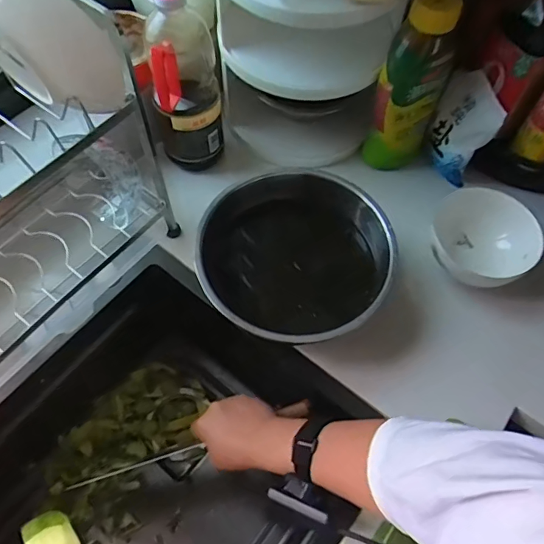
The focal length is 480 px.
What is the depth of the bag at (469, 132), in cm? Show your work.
Edges: (489, 81), (436, 168)
True span ≈ 13.7 cm
Span in pixels = √((489 − 436)² + (168 − 81)²) = 102 px
Depth = focal length × true span / span in pixels = 480 × 13.7 / 102 = 64.5 cm
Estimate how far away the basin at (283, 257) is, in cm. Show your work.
Edges: (194, 257), (396, 257)
True span ≈ 23.9 cm
Span in pixels = 396 − 194 = 202 px
Depth = focal length × true span / span in pixels = 480 × 23.9 / 202 = 56.8 cm
